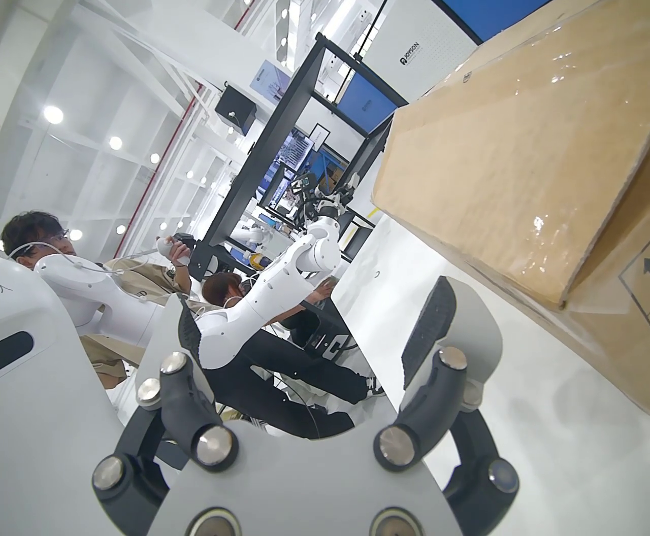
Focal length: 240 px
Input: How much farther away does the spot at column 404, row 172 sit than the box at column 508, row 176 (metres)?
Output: 0.127
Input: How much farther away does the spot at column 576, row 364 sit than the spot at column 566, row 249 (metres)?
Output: 0.106
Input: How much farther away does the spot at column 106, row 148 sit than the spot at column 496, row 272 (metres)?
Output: 3.610
